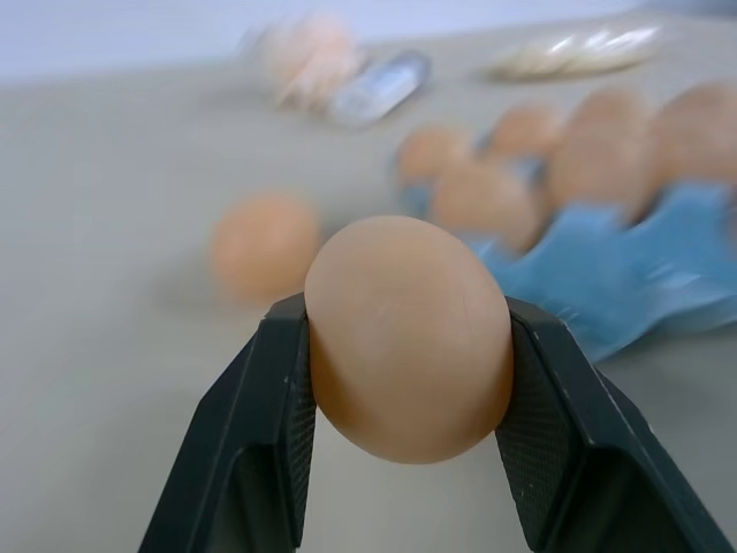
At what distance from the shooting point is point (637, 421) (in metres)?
0.063

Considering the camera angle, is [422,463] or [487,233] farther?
[487,233]

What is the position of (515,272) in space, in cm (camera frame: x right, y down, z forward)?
(5.1, -0.2, 15.8)

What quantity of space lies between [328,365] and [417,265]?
23 mm

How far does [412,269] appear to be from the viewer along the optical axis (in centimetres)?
7.9

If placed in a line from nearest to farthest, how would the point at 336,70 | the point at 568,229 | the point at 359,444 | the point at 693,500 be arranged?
1. the point at 693,500
2. the point at 359,444
3. the point at 568,229
4. the point at 336,70

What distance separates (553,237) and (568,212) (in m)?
0.012

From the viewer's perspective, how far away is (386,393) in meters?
0.075

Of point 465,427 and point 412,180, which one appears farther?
point 412,180

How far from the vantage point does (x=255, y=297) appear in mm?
183

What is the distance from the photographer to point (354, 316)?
77mm

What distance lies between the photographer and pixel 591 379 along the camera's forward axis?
0.220ft

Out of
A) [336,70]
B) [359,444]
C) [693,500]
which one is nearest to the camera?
[693,500]

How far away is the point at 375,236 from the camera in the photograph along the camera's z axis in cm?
8.5

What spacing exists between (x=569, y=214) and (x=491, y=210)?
0.027 meters

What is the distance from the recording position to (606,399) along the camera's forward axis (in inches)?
2.54

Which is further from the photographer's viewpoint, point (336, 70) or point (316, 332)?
point (336, 70)

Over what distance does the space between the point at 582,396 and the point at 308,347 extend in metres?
0.044

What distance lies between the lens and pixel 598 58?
0.446 m

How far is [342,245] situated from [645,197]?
131 mm

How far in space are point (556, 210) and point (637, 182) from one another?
0.095ft

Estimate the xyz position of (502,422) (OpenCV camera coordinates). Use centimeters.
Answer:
(2.5, 2.7, 8.4)

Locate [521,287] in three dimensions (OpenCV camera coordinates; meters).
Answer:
(0.053, 0.003, 0.157)
